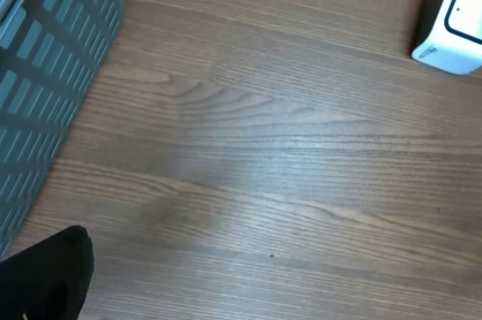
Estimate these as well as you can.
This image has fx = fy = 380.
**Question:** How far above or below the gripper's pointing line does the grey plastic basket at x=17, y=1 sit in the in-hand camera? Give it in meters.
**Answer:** up: 0.041 metres

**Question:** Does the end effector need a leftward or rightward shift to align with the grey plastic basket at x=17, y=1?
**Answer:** left

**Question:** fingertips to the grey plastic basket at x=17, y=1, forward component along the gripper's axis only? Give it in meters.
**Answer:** roughly 0.127 metres

